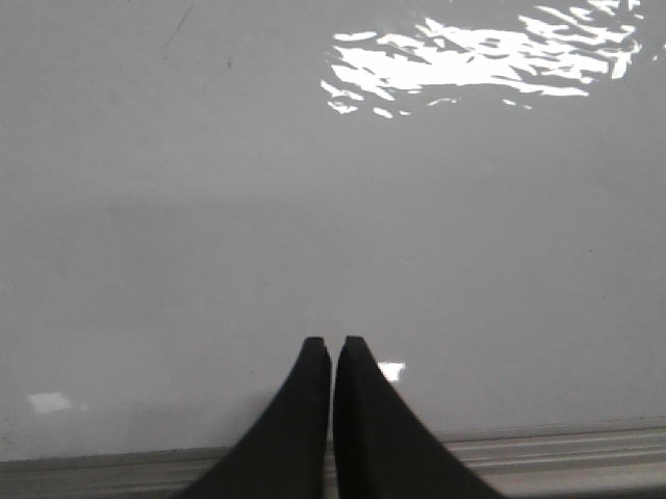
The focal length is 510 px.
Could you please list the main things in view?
A pale glossy surface and dark gripper fingers
Looking at this photo, what's the depth of the board at [313, 208]?
14.9 cm
What's the camera's distance to pixel [273, 212]?
14.8 cm
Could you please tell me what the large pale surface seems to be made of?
It seems to be made of a smooth, glossy material, though exactly which one is unclear.
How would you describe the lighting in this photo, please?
Dim overall, with bright reflected glare
